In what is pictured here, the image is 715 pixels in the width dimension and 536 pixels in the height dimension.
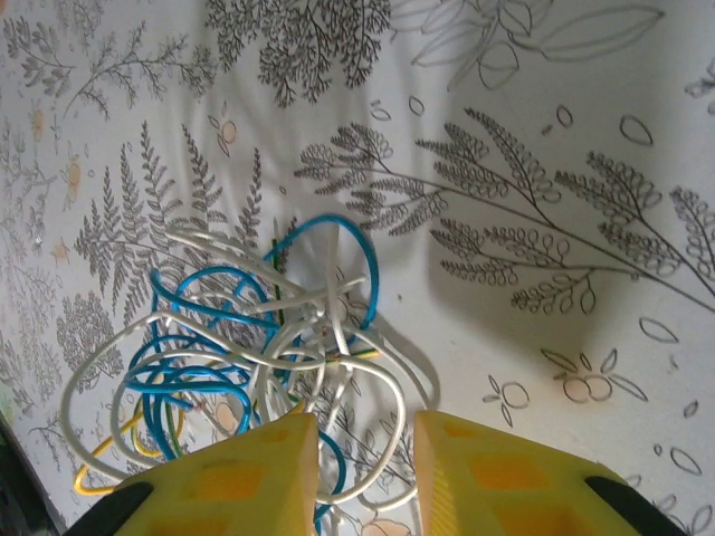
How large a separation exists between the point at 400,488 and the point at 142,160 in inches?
6.28

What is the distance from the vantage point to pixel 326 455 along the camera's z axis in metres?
0.127

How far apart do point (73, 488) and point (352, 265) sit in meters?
0.235

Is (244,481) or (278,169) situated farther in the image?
(278,169)

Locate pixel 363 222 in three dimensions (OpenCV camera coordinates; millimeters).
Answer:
(1, -12, 116)

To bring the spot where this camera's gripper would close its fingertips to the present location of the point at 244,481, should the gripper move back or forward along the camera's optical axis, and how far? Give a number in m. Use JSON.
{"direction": "back", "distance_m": 0.026}

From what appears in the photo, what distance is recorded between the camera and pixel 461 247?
100 mm

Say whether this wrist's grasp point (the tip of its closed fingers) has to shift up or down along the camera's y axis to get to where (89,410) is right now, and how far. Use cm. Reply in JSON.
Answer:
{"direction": "down", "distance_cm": 3.8}

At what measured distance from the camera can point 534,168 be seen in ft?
0.297

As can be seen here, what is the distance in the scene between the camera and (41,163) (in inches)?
9.67

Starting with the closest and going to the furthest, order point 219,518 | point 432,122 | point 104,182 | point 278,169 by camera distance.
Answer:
1. point 219,518
2. point 432,122
3. point 278,169
4. point 104,182

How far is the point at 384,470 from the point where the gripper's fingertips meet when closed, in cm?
3.0

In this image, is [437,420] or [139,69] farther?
[139,69]

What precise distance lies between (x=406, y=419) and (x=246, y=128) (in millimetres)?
102

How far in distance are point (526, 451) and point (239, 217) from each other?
11.1cm

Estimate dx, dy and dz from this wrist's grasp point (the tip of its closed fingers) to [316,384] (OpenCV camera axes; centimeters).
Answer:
(-1.4, -0.2, 3.3)

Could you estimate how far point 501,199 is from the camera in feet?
0.311

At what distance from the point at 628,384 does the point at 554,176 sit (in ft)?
0.140

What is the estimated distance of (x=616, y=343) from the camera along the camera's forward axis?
3.26 inches

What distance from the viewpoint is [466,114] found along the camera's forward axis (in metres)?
0.098

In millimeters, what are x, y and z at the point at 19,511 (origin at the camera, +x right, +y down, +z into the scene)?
(-217, 155, 275)

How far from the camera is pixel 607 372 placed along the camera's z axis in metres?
0.084

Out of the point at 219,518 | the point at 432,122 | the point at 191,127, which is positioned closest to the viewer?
the point at 219,518

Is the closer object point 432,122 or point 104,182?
point 432,122

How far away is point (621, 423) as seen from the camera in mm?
83

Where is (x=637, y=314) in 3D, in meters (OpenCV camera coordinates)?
(0.052, 0.009, 0.081)
